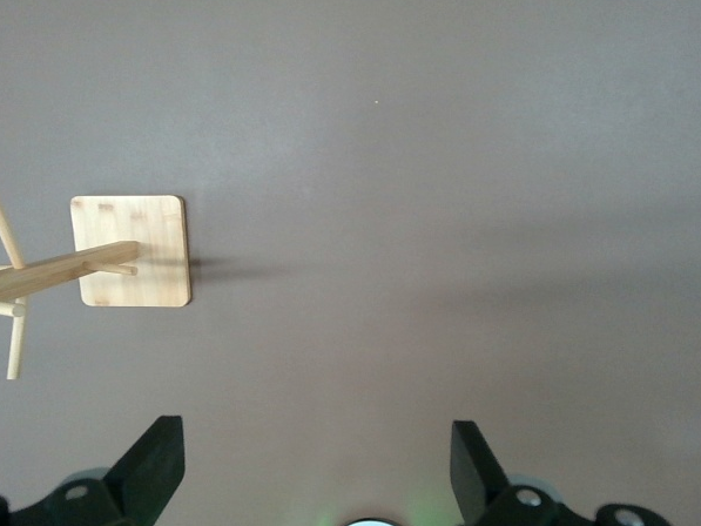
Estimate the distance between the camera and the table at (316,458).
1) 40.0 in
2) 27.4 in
2
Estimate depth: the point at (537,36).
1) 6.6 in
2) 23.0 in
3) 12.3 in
2
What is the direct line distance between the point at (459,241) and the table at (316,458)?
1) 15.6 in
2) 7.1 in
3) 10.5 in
1
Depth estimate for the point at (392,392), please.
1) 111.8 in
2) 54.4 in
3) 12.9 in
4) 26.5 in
4
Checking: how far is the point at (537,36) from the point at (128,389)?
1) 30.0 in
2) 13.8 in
1
